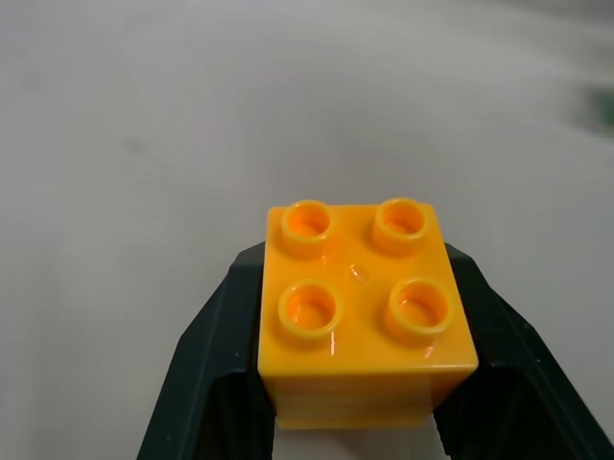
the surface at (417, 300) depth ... 0.064 meters
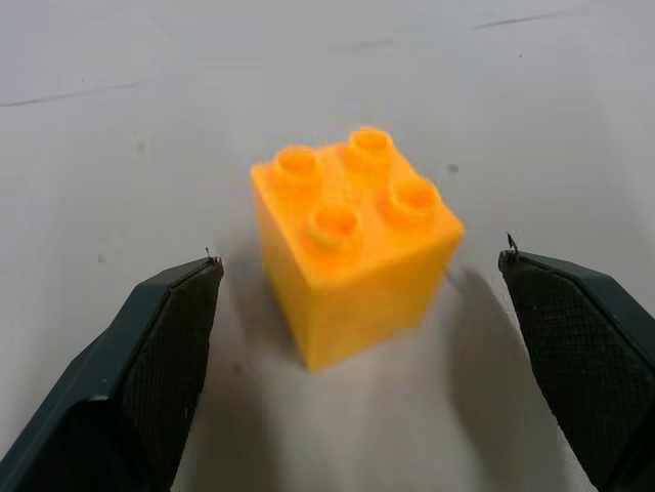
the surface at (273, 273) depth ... 0.093 meters
